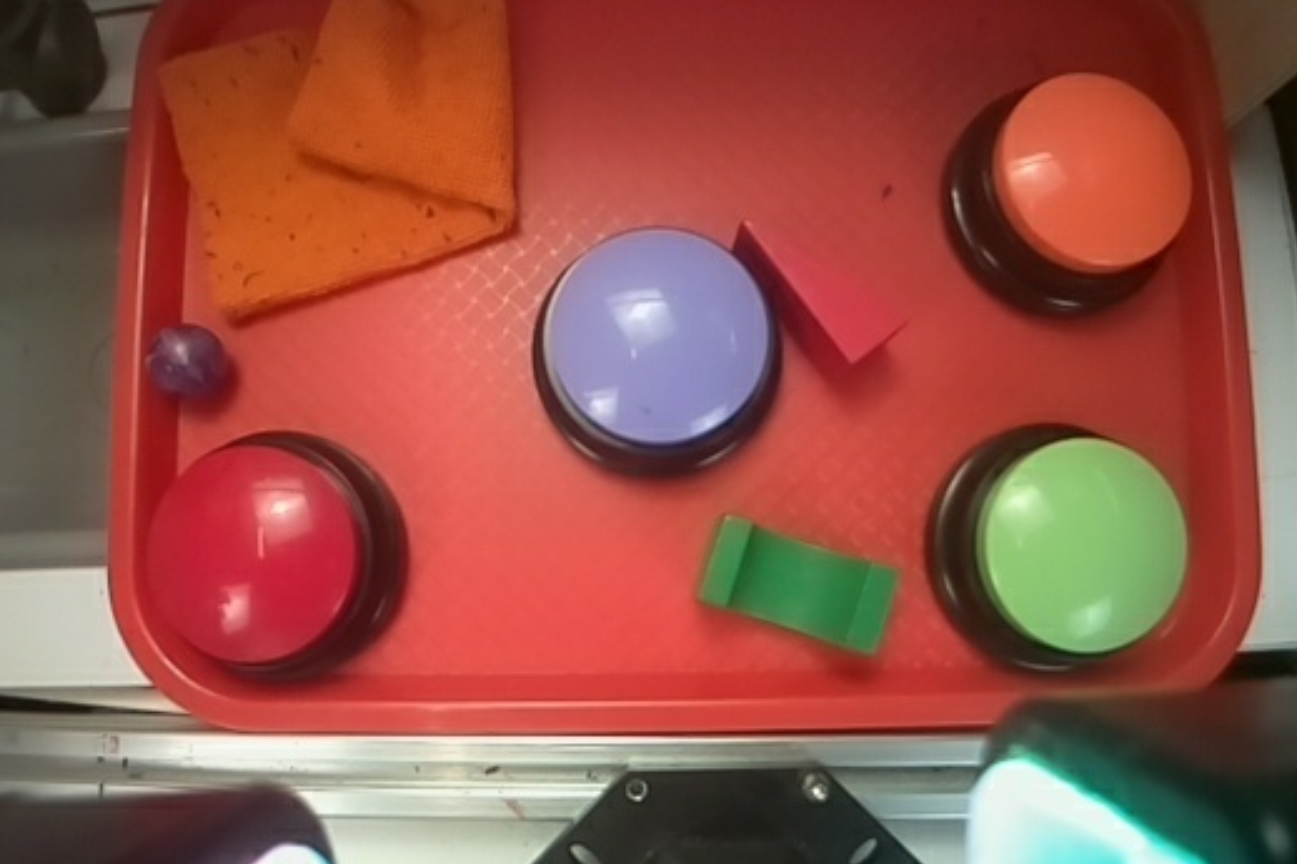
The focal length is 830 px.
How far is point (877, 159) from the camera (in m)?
0.301
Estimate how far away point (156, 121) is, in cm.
28.5
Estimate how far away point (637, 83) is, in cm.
30.1
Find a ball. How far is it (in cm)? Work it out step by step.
Location: (191, 364)
Edges: (152, 352), (231, 375)
Span in the image = sqrt((231 - 152)**2 + (375 - 352)**2) = 82 px
Actual span ~ 2.6 cm
Depth = focal length * actual span / span in the image = 830 * 2.6 / 82 = 26.3 cm
